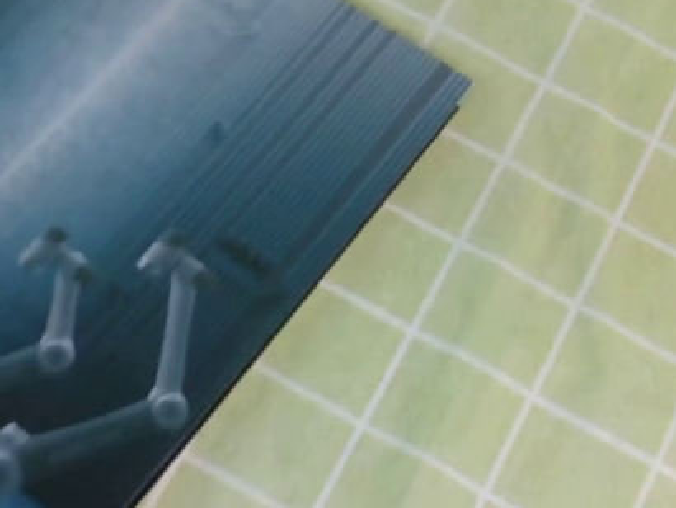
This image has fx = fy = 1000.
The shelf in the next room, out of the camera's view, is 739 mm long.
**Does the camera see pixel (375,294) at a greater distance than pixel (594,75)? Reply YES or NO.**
NO.

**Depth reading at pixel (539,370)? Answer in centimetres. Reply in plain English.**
Pixel (539,370) sits about 35.9 centimeters away.

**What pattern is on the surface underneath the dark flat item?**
A grid of whitish lines

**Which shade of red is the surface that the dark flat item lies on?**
The surface isn't red; it is a pale yellowish green.

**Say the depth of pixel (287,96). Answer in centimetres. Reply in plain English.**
Close to 38.1 centimeters.

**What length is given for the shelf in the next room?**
739 mm

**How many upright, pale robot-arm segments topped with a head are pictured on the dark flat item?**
There are two of them.

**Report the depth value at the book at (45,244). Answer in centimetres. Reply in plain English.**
The book at (45,244) sits about 33.8 centimeters away.

